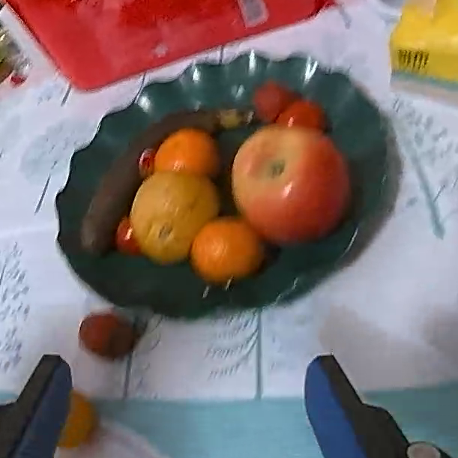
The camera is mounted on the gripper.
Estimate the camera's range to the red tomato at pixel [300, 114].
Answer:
Looks like 11.9 in.
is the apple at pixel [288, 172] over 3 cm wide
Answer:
yes
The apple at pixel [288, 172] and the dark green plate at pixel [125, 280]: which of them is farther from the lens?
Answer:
The dark green plate, by depth.
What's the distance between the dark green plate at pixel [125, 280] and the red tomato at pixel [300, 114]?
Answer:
6.5 in or so.
